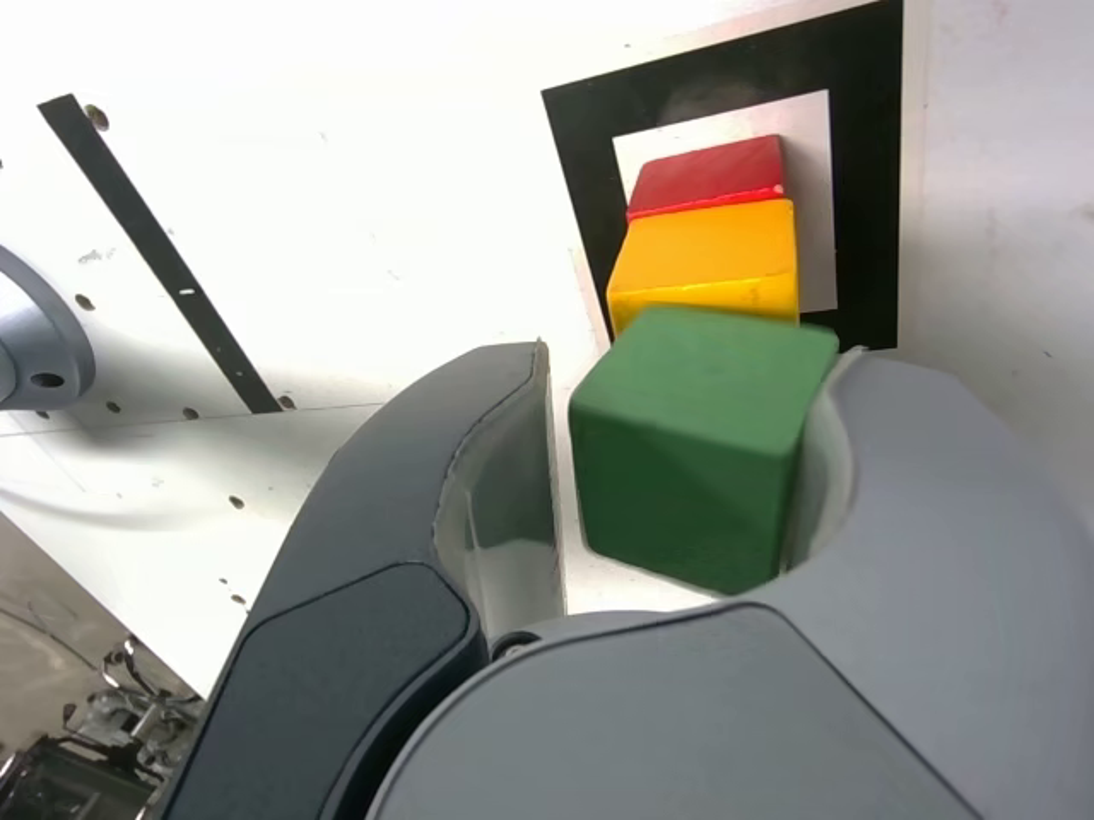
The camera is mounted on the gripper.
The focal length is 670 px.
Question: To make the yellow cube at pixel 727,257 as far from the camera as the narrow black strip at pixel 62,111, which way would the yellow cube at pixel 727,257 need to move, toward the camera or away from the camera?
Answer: away from the camera

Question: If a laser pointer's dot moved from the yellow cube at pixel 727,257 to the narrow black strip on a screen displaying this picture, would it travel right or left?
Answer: left

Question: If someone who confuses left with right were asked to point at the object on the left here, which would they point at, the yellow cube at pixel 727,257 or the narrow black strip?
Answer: the yellow cube

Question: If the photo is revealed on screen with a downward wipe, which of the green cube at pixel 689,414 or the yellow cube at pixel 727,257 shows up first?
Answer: the yellow cube

